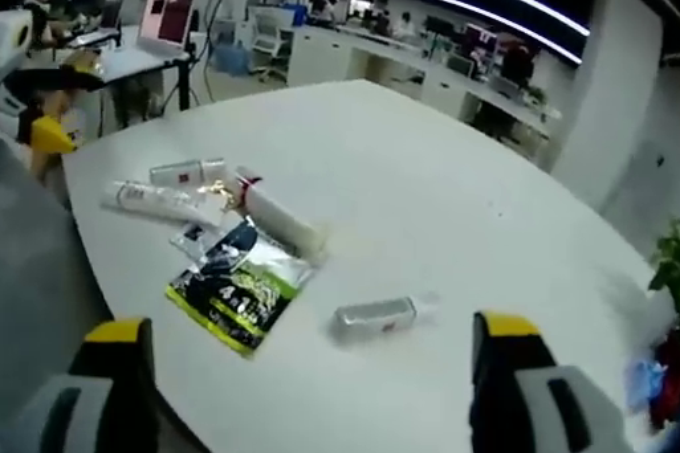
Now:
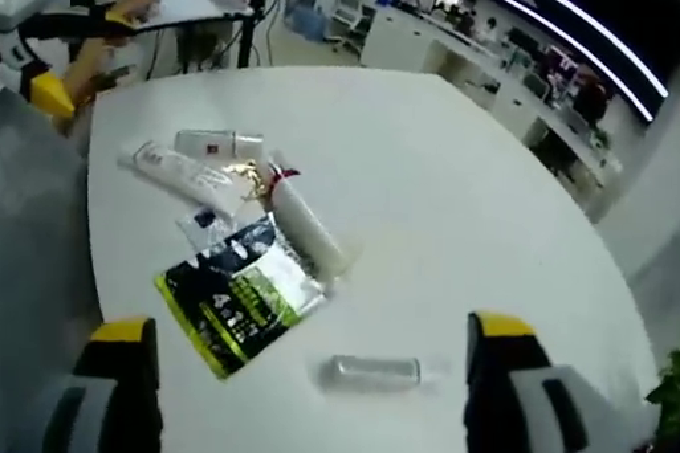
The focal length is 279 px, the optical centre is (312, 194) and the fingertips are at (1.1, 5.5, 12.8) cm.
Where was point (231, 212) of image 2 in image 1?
[215, 223]
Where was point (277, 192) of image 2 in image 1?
[249, 198]
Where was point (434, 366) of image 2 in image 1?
[427, 299]
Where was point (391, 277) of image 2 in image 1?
[364, 243]
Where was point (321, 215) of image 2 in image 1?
[291, 206]
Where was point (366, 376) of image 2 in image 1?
[370, 323]
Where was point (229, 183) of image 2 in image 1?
[207, 201]
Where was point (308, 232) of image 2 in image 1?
[283, 223]
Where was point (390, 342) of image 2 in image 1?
[380, 292]
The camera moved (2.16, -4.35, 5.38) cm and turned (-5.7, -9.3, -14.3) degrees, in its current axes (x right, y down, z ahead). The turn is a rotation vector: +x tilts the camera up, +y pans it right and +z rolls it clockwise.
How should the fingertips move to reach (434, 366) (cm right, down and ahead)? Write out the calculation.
In image 1: (427, 299)
Lens distortion: too large to triangulate
Depth ≈ 22.2 cm
Right of the camera ≈ 12.2 cm
Down from the camera ≈ 17.2 cm
Offset = (right, down, depth) − fingertips = (12.2, 17.2, 22.2) − (1.1, 5.5, 12.8) = (11.1, 11.7, 9.4) cm
If I closed now, would that point be between the fingertips? no
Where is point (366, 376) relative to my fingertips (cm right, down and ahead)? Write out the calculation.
In image 1: (370, 323)
Lens distortion: too large to triangulate
Depth ≈ 19.5 cm
Right of the camera ≈ 4.5 cm
Down from the camera ≈ 15.3 cm
Offset = (right, down, depth) − fingertips = (4.5, 15.3, 19.5) − (1.1, 5.5, 12.8) = (3.4, 9.8, 6.7) cm
If I closed now, would that point be between the fingertips? no
